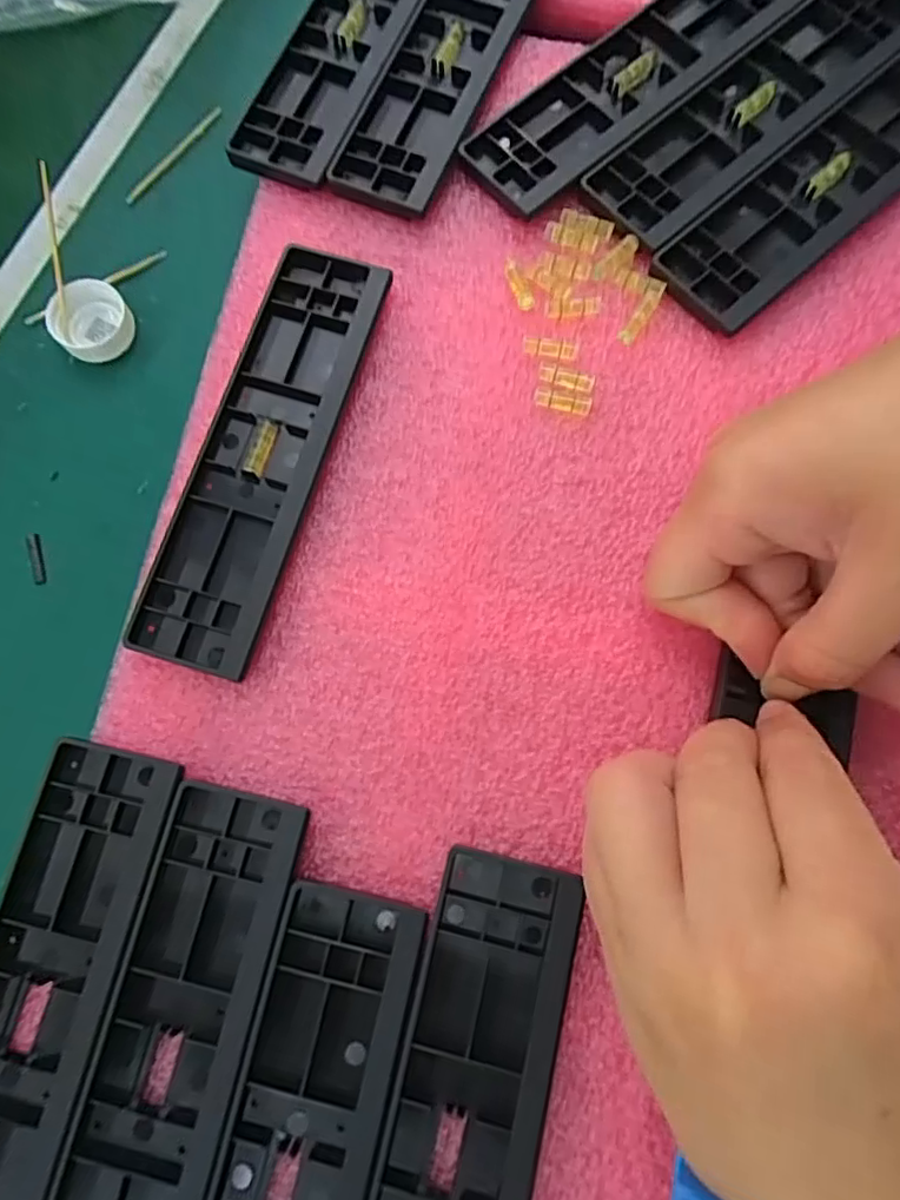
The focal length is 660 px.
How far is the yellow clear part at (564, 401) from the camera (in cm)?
24.0
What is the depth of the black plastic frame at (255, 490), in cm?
23.6
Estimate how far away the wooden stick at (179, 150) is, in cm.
29.5
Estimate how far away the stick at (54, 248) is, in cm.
26.4
